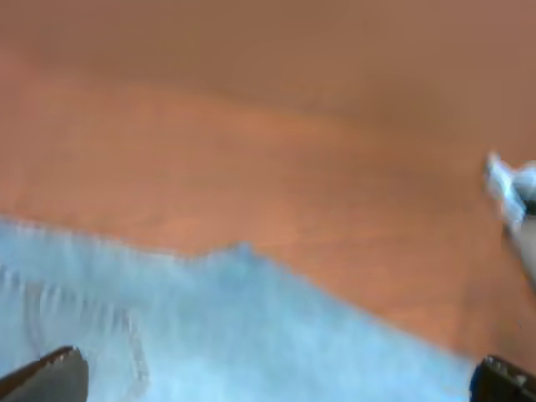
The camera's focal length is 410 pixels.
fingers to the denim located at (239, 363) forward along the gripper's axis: 0.21 m
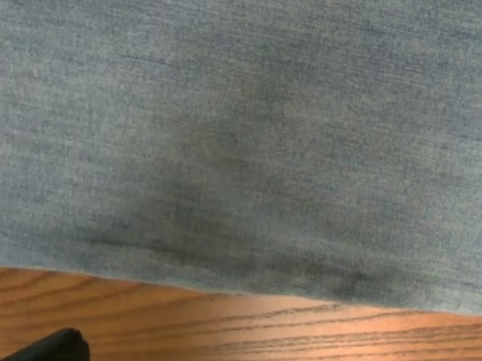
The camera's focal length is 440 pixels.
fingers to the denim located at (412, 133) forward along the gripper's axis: 0.11 m
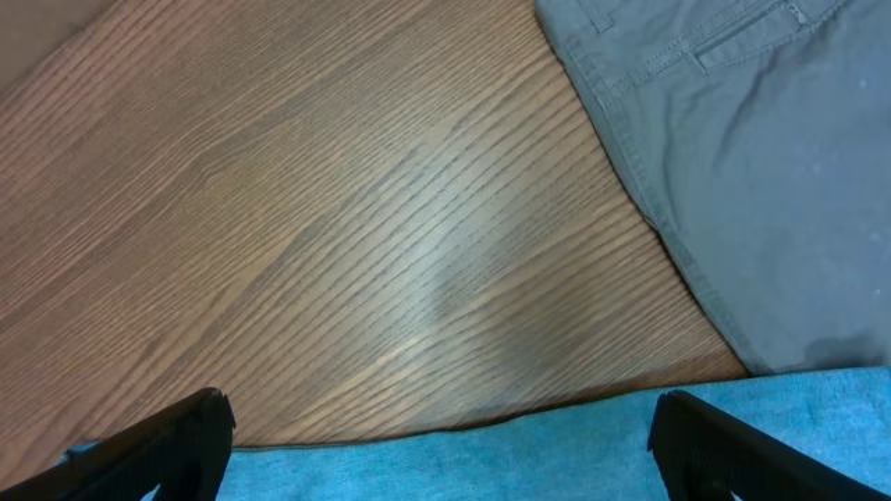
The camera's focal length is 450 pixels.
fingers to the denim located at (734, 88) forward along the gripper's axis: 0.26 m
